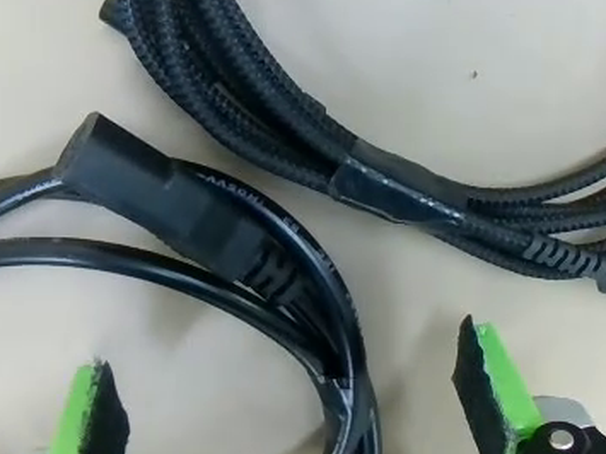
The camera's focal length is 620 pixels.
**Question:** Which is more close to camera, the chunky plug at 151,188 or point 26,183?
**Answer:** chunky plug at 151,188

**Question:** How far into the scene is point 93,376, counting from the camera? Measure in inches. Round it.
**Answer:** 5

**Question:** Looking at this photo, what's the depth of the braided black coil at 432,197? Measure in inches. Round it.
**Answer:** 5

